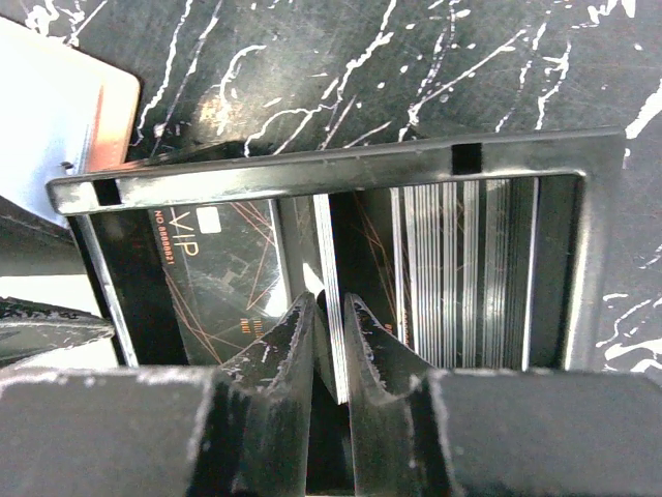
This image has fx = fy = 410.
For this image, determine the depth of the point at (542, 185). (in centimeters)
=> 11.1 cm
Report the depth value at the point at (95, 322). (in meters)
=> 0.158 m
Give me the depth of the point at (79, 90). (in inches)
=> 6.7 in
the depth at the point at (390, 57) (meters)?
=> 0.157 m
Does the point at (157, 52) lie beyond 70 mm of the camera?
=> yep
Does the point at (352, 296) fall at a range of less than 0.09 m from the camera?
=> nope
